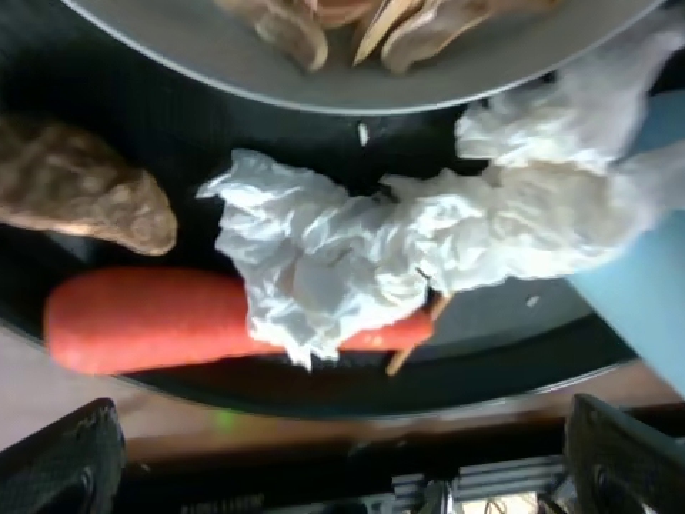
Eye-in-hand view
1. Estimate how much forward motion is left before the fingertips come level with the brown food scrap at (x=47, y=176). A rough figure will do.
The brown food scrap at (x=47, y=176) is 4cm ahead.
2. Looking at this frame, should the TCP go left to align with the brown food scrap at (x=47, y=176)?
Yep
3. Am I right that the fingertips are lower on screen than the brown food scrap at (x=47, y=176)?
Yep.
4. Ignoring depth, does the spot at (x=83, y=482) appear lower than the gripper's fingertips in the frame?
Yep.
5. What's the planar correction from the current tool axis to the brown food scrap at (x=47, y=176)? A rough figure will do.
It's 7cm to the left and 4cm up in the gripper's frame.
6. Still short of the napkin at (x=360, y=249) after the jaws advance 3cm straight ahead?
Yep
